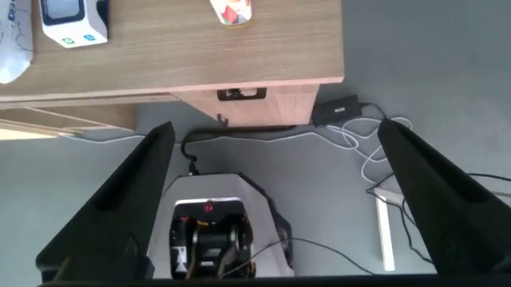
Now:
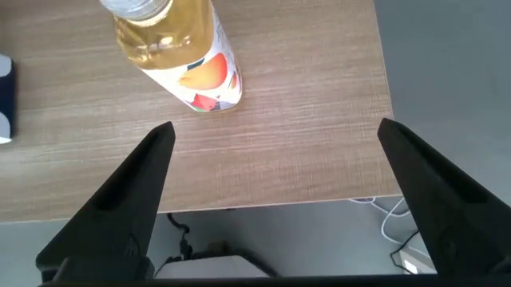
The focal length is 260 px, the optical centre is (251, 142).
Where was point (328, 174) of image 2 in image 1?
[299, 65]
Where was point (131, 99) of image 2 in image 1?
[183, 18]
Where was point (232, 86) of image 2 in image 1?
[247, 4]
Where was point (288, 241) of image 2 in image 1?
[282, 175]
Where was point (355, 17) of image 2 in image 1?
out of view
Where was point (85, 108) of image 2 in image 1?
[153, 23]
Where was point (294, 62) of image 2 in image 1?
out of view
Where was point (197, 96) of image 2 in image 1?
[227, 7]
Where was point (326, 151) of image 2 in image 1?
[299, 52]
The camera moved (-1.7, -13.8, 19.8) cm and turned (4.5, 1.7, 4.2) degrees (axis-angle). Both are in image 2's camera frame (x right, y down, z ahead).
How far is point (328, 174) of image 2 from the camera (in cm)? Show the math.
Same point in image 1: (299, 65)
Lens distortion: small
Corrected for the turn = (299, 65) rotated by (-4.5, -1.7, -4.2) degrees = (285, 84)
Shift in y = 84 - 174 = -90 px
Pixels from centre = 84 - 142 = -58 px
Depth = (focal length · move down - pixels from centre · move ahead) / shift = (260 · (-13.8) - (-58) · 19.8) / (-90) = (-3588 - (-1148.4)) / (-90) = -2439.6 / (-90) = 27.1 cm
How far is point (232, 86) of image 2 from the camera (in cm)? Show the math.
Same point in image 1: (247, 4)
Lens distortion: small
Corrected for the turn = (247, 4) rotated by (-4.5, -1.7, -4.2) degrees = (231, 30)
Shift in y = 30 - 86 = -56 px
Pixels from centre = 30 - 142 = -112 px
Depth = (focal length · move down - pixels from centre · move ahead) / shift = (260 · (-13.8) - (-112) · 19.8) / (-56) = (-3588 - (-2217.6)) / (-56) = -1370.4 / (-56) = 24.5 cm
